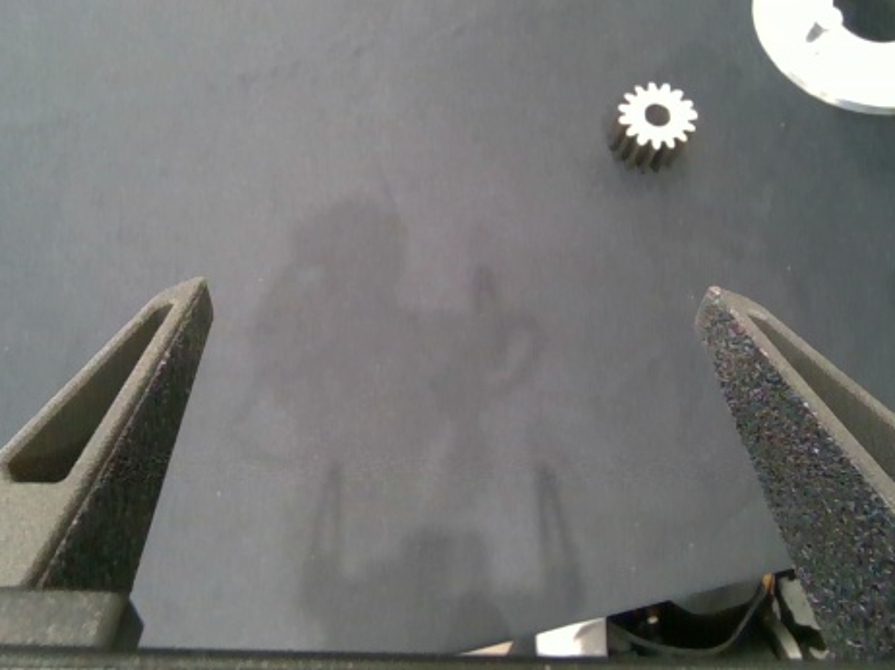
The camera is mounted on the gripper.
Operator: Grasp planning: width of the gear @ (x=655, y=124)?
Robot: 4.2 centimetres.
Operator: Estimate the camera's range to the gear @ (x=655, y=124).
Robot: 35.8 centimetres.
